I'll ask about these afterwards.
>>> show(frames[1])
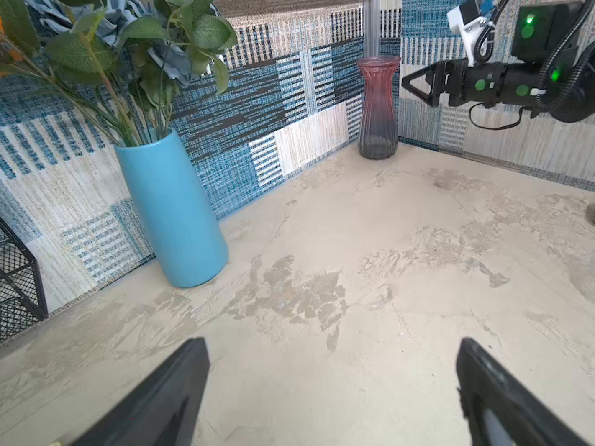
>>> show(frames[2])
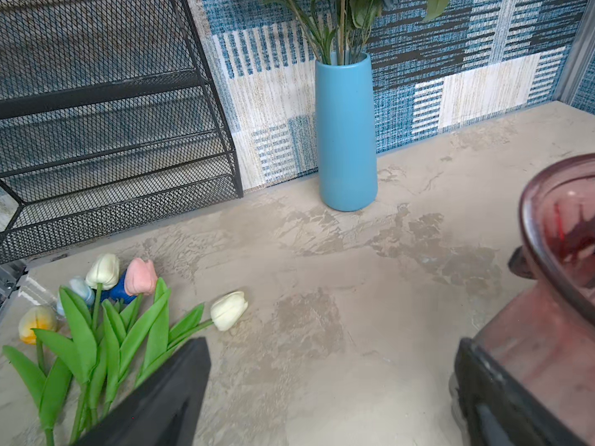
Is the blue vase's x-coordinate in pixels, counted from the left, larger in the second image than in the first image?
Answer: yes
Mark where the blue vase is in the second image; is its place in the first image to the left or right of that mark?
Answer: left
